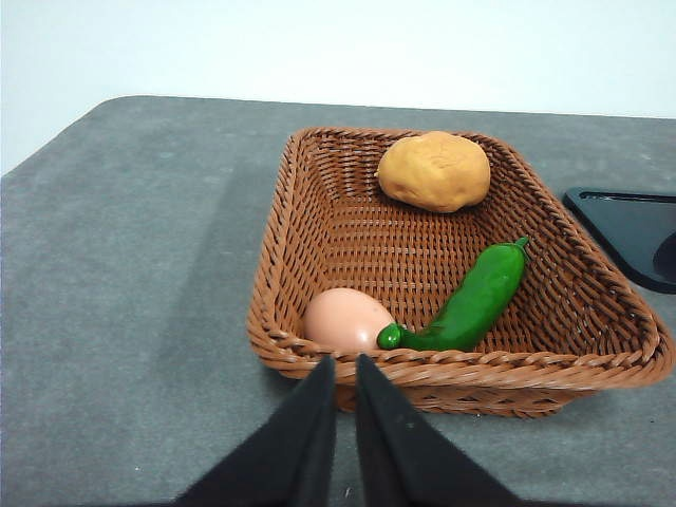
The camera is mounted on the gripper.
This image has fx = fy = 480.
Camera distance of pixel (561, 352) (cm)? Return JSON.

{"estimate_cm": 26.9}

I want to know how far pixel (138, 284) is from pixel (570, 339). Measure in cm. Return JSON.

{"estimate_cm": 27.5}

what's the gap in depth from pixel (570, 339) to pixel (307, 221)
Measure in cm. Return JSON.

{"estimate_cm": 7.4}

At what distance from the camera does pixel (243, 299) appear (cm)? Return JSON.

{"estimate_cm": 32.3}

